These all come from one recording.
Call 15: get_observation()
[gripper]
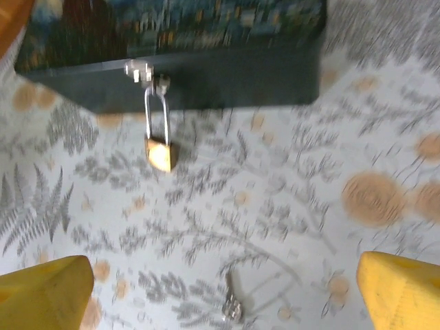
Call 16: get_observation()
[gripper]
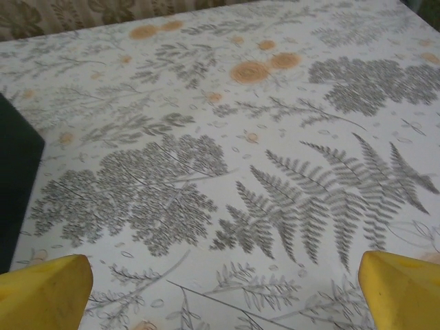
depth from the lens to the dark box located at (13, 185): 19.5 cm
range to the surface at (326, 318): 14.2 cm
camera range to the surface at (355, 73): 26.4 cm
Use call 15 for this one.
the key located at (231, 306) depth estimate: 20.1 cm
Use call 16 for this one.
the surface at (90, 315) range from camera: 15.6 cm
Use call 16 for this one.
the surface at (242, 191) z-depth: 19.5 cm
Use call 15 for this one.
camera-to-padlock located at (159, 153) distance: 23.2 cm
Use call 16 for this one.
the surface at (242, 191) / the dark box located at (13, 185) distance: 16.8 cm
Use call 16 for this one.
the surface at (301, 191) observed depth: 19.0 cm
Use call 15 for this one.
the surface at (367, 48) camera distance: 21.8 cm
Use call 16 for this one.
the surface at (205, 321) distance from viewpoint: 14.8 cm
